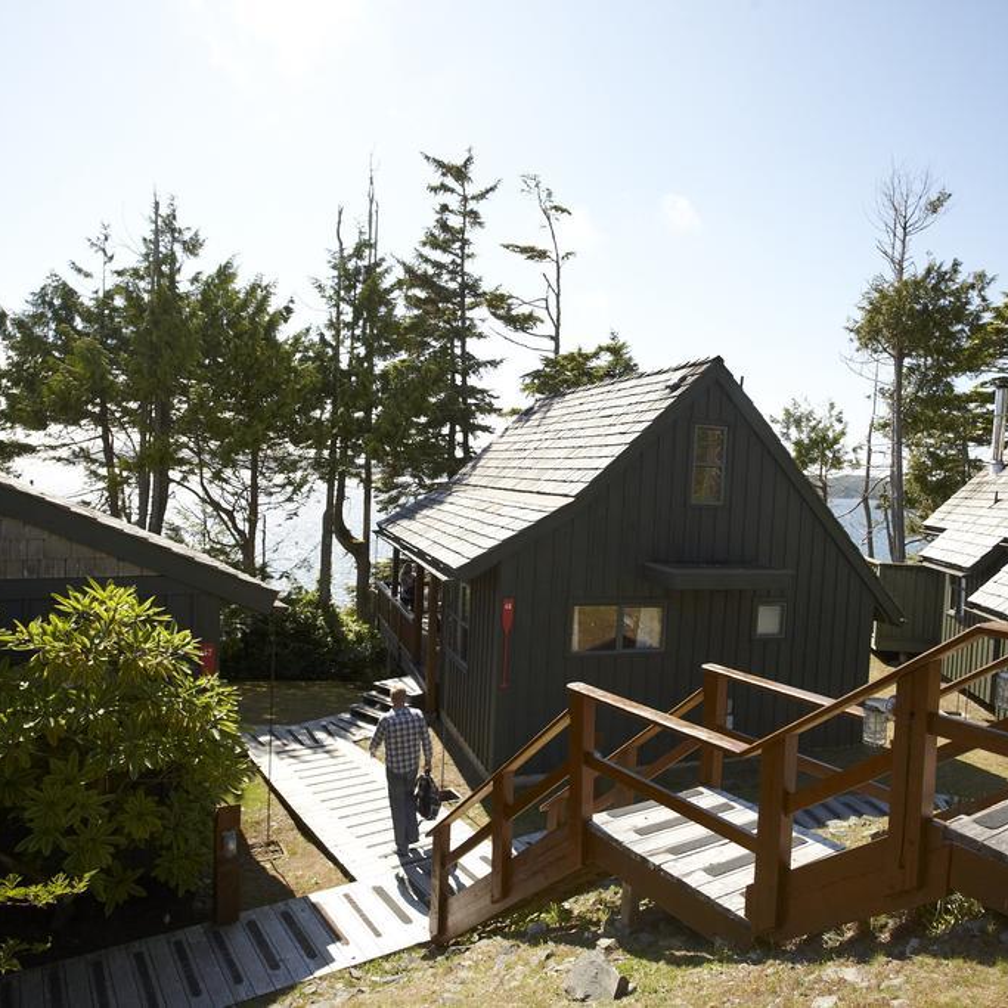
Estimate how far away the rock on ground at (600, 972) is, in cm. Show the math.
Opposite edges: (563, 982), (629, 982)
Real size ≈ 37.8 cm
Size in the image = 629 − 563 = 66 px
Focal length ≈ 800 px
Depth = focal length × real size / size in the image = 800 × 37.8 / 66 = 458.2 cm
